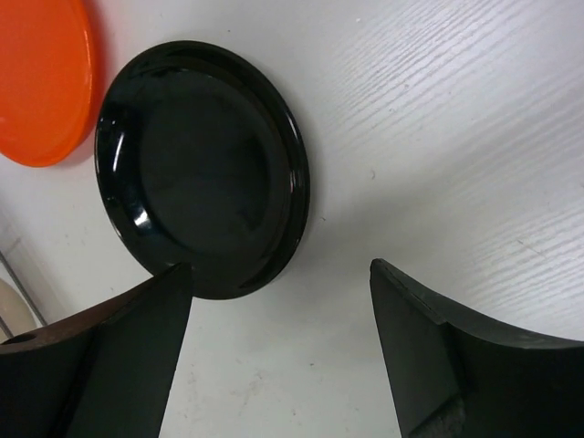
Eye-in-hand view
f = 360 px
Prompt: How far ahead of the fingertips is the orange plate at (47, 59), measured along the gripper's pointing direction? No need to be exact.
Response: about 163 mm

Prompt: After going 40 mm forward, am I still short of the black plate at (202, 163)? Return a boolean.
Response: true

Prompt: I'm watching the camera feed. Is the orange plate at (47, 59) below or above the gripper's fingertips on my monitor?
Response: above

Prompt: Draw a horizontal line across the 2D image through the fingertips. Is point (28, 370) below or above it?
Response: below

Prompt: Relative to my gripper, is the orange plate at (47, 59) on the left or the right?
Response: left

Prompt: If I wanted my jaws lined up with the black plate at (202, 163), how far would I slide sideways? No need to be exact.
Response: 50 mm left

